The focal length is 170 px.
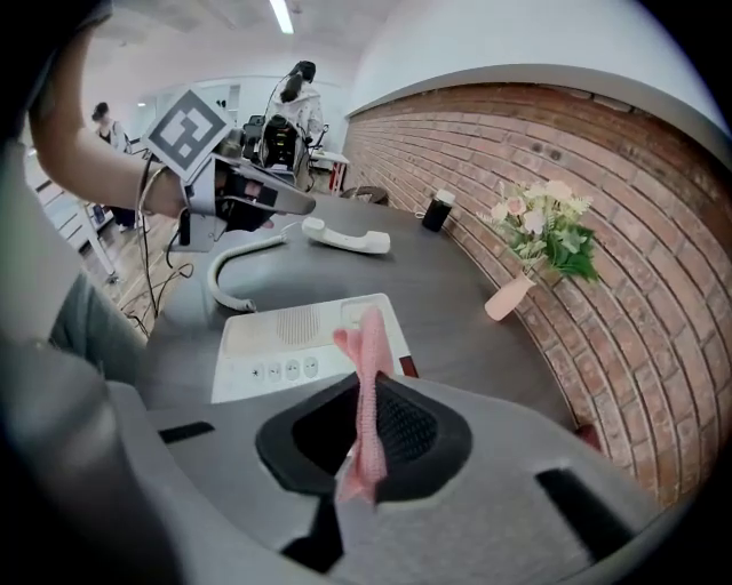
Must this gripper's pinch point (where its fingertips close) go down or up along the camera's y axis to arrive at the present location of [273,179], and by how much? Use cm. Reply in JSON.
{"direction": "up", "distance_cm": 16.5}

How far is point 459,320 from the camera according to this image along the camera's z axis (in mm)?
332

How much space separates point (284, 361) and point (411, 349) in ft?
0.60

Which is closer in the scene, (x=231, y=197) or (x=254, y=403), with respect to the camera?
(x=254, y=403)

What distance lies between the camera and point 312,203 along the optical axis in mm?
192

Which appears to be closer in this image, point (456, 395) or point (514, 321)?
point (456, 395)

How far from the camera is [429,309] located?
0.33m

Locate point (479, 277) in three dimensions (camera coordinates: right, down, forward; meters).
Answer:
(0.359, -0.033, 0.501)

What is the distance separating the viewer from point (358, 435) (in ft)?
0.28

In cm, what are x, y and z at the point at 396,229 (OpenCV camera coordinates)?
(9.1, -19.5, 55.5)

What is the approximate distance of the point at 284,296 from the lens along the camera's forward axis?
0.26m

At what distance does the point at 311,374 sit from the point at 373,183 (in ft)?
5.86

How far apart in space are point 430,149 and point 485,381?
107.9 cm

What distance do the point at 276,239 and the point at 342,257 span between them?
14.6 cm

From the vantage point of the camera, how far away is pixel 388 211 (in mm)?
655

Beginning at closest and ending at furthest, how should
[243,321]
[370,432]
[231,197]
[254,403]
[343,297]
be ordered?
[254,403]
[370,432]
[231,197]
[243,321]
[343,297]

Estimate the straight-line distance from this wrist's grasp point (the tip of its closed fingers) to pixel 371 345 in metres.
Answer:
0.02

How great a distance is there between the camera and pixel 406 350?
169 mm

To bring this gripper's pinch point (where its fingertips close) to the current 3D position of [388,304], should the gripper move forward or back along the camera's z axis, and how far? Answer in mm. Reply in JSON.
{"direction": "forward", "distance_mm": 103}

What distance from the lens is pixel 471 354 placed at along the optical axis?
0.912ft

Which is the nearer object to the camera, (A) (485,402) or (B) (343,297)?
(A) (485,402)

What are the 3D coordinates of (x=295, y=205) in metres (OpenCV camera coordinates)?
(-0.083, -0.093, 0.175)

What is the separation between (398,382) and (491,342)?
1.102 feet

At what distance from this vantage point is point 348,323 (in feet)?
0.62

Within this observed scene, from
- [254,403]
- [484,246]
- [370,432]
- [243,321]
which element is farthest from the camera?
[484,246]

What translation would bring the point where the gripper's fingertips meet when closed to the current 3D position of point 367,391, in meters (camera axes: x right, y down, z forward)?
(0.006, 0.012, -0.010)

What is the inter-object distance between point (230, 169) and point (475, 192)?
744mm
